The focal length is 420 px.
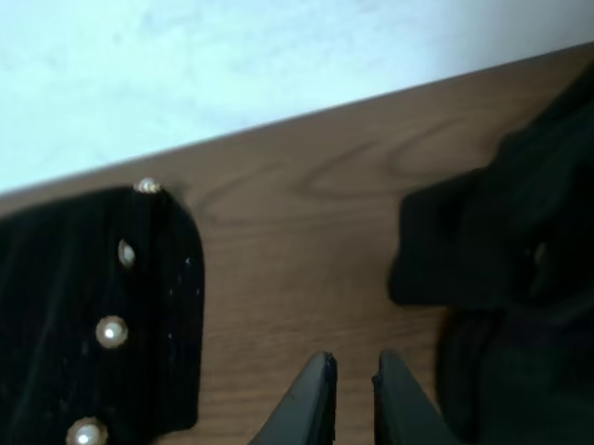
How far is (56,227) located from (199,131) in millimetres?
180

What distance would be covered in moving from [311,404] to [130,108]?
45.5 centimetres

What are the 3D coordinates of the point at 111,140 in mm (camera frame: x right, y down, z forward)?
(-206, -92, 498)

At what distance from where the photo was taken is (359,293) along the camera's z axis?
358mm

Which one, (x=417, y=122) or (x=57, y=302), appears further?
(x=417, y=122)

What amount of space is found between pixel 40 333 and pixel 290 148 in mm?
281

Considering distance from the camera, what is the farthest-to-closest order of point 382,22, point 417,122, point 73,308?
point 417,122 > point 382,22 > point 73,308

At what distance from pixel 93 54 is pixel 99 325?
250 millimetres

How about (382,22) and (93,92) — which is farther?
(93,92)

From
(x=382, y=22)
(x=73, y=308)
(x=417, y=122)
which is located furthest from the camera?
(x=417, y=122)

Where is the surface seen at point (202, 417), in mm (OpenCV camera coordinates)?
(-73, 153, 339)

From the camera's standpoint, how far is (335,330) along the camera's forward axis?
34.6cm

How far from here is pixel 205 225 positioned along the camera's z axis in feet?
1.455

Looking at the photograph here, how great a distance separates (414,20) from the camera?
0.403m

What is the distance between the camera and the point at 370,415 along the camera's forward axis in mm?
305

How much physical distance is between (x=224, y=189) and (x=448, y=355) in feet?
0.924

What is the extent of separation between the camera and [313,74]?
44.8 cm

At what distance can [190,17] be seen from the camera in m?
0.388

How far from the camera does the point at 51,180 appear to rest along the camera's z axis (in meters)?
0.540

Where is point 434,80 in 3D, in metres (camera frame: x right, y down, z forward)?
(0.158, -0.163, 0.466)

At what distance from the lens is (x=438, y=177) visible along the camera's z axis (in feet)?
1.306

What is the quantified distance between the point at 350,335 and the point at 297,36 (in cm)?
28.6

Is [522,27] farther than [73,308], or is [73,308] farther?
[522,27]
